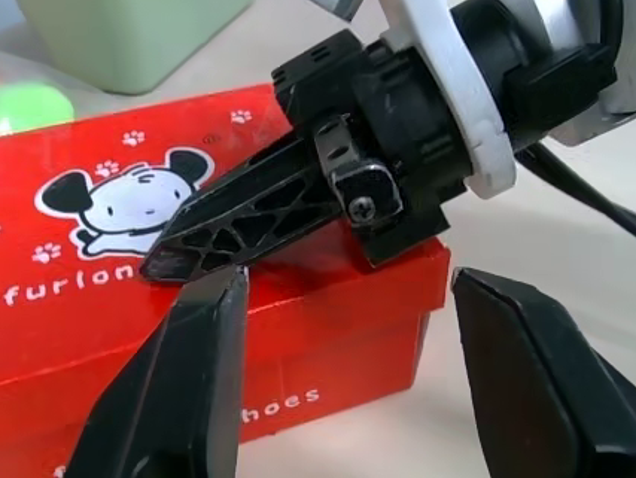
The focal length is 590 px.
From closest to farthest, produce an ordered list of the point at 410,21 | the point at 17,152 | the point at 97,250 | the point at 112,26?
the point at 410,21 → the point at 97,250 → the point at 17,152 → the point at 112,26

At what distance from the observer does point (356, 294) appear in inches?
7.02

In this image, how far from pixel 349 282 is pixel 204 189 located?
52 millimetres

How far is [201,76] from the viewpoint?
473 mm

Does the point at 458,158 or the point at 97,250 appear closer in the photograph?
the point at 458,158

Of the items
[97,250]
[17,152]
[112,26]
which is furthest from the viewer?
[112,26]

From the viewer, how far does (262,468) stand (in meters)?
0.213

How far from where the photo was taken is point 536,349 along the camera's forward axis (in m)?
0.072

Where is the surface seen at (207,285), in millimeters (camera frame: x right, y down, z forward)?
(-17, 7, 91)

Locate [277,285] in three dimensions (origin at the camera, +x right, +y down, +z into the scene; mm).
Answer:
(-12, 14, 174)

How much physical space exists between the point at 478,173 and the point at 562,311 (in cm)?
8.1

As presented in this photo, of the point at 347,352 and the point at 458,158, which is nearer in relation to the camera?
the point at 458,158

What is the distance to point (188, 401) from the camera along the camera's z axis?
65 millimetres

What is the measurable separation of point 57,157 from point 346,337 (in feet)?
0.456

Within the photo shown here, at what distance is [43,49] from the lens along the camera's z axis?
0.487 m

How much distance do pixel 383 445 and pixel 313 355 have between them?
0.171 feet

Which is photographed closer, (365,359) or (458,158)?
(458,158)

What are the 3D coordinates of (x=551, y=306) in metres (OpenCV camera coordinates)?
(0.032, 0.009, 0.080)

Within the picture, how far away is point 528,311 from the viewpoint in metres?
0.078

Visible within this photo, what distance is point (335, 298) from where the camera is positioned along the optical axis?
17.6 centimetres

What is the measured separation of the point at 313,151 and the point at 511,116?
5.4 centimetres

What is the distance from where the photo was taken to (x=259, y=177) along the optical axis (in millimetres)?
169

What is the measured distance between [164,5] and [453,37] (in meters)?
0.347
